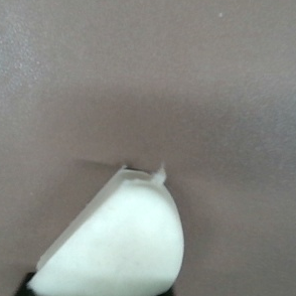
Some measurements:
Quick one: depth of the bun at (113, 264)? (Unit: millimeters)
Roughly 128 millimetres from the viewpoint.
what's the real distance the bun at (113, 264) to pixel (245, 182)
(Unit: millimeters)
I get 68 millimetres.
What depth would a depth sensor at the camera report for pixel (122, 116)? (Unit: millimeters)
That's 157 millimetres.
Depth to pixel (107, 54), please. (Unit: millimeters)
Pixel (107, 54) sits about 153 millimetres away.
